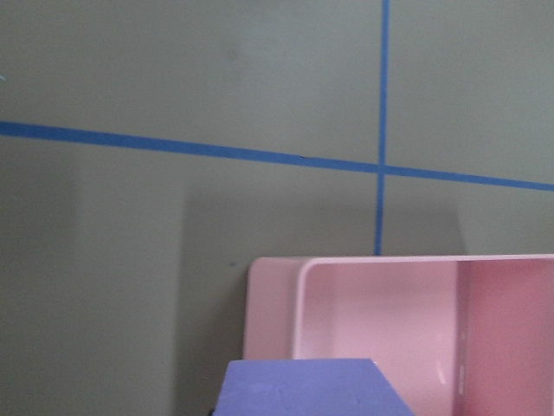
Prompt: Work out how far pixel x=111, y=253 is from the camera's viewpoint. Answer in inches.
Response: roughly 12.2 inches

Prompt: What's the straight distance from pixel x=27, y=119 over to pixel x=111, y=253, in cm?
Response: roughly 11.3 centimeters

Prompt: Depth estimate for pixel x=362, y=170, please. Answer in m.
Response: roughly 0.426 meters

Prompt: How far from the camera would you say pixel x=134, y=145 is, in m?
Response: roughly 0.318 meters

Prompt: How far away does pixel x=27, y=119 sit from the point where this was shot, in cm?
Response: roughly 28.4 centimeters

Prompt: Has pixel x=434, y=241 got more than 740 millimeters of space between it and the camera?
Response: nope

